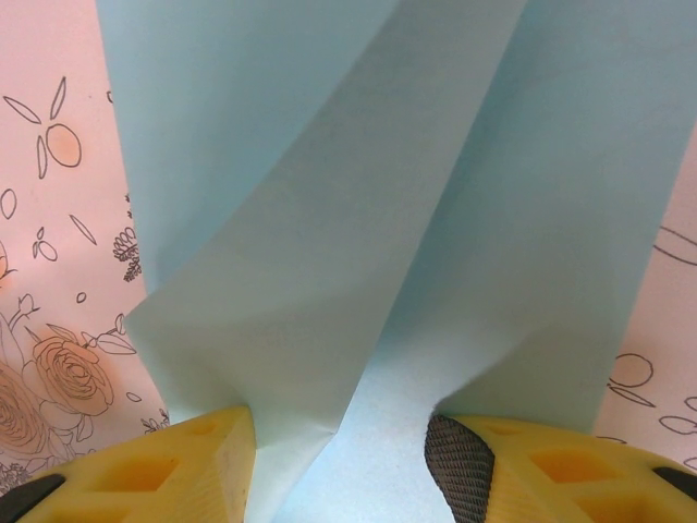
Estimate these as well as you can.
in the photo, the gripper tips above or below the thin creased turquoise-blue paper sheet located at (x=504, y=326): below
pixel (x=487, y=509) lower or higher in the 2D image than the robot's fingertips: lower
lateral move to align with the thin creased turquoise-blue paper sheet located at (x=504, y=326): 0.024 metres right
